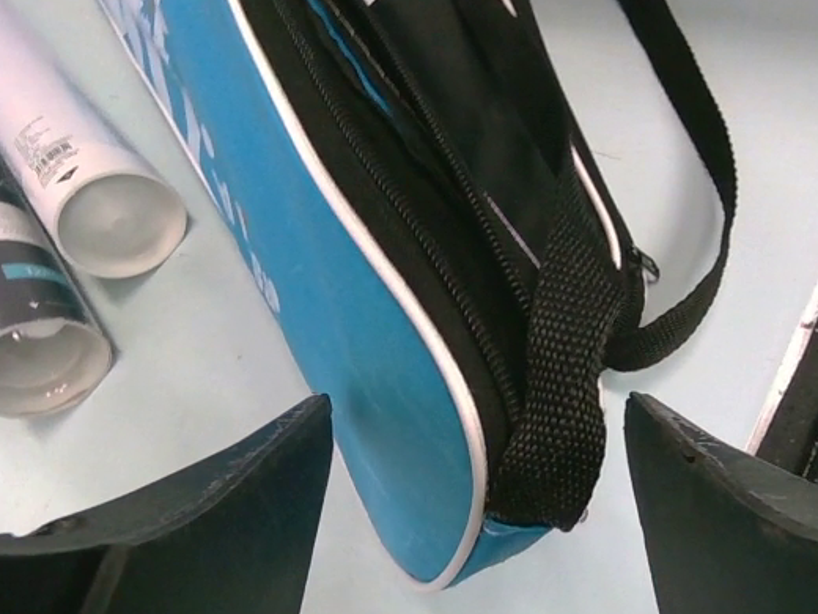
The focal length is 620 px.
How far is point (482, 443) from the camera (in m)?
0.127
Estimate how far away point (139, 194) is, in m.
0.328
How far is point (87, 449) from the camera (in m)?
0.336
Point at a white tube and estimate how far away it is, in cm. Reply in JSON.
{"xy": [115, 221], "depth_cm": 32.9}
